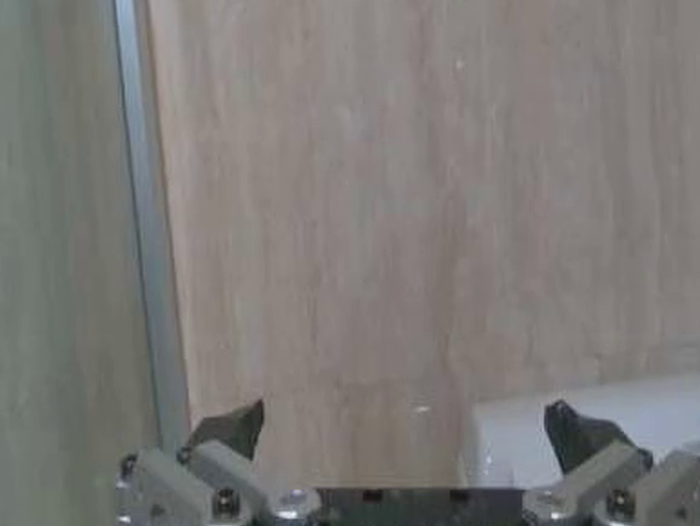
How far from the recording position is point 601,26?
2.406 feet

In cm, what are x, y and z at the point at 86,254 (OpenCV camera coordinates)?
(-32.7, -0.8, 75.3)

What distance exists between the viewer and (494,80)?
29.35 inches

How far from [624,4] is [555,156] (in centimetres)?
16.9

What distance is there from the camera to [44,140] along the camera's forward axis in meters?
0.721

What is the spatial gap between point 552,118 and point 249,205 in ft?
1.321

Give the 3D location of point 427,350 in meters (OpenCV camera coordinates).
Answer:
(0.104, 0.088, 0.790)

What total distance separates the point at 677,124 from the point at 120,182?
0.719 m

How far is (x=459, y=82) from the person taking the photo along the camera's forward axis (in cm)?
74.7

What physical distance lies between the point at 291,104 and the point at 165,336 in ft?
0.899

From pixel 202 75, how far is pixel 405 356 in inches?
14.96

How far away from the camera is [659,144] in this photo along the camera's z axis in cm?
74.8

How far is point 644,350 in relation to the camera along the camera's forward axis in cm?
78.2

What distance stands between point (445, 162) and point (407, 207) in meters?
0.066

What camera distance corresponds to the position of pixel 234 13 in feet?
2.450

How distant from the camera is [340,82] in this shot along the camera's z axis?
0.752 meters

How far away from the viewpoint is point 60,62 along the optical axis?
74.9cm

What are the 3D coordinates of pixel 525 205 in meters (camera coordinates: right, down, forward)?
(0.231, -0.056, 0.763)
